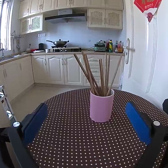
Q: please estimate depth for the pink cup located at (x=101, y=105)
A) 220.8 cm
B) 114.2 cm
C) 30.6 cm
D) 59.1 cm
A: C) 30.6 cm
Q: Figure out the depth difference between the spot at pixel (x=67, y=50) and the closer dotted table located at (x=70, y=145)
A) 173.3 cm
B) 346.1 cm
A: A) 173.3 cm
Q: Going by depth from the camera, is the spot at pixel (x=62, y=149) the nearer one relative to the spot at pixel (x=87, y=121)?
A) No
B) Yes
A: B) Yes
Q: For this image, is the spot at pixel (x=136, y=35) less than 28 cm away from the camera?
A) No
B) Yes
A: A) No
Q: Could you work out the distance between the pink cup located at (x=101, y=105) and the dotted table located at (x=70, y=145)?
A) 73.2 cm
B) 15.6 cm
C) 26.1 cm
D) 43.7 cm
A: B) 15.6 cm
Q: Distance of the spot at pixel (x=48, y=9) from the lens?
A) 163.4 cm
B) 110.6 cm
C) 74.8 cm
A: A) 163.4 cm
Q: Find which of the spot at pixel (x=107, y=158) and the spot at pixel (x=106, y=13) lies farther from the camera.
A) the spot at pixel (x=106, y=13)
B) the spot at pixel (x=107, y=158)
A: A) the spot at pixel (x=106, y=13)
